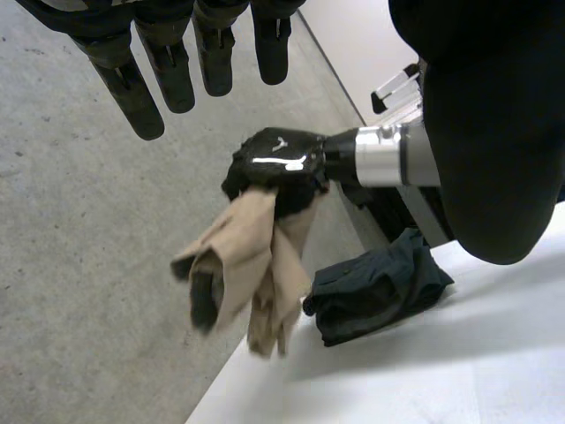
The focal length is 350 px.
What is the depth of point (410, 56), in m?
2.31
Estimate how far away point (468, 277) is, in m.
0.55
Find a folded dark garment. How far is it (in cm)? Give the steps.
Location: (374, 296)
Edge pixels: (315, 318), (434, 260)
Apparent size = √((434 − 315)² + (318 − 260)²) = 132 px
Physical size ≈ 21.9 cm
Depth = focal length × physical size ÷ apparent size = 350 × 21.9 ÷ 132 = 58.1 cm
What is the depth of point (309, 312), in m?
0.61
